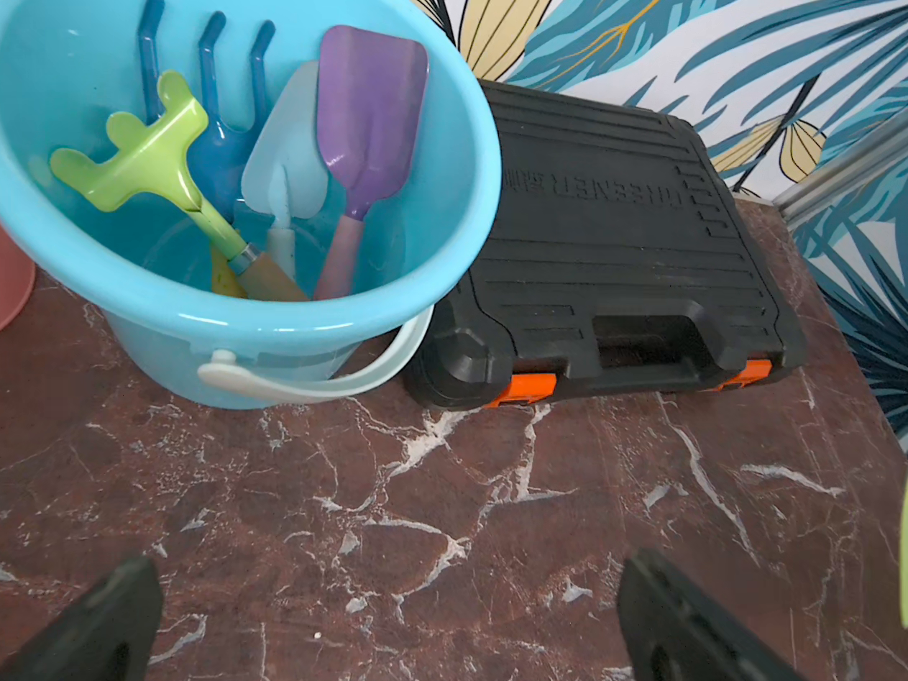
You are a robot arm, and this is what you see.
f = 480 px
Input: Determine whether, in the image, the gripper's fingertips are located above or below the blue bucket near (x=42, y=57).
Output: below
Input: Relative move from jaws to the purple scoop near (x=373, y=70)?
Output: left 0.9 cm, up 7.2 cm and forward 24.2 cm
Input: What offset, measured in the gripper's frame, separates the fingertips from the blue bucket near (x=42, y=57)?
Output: left 14.4 cm, up 8.1 cm and forward 15.9 cm
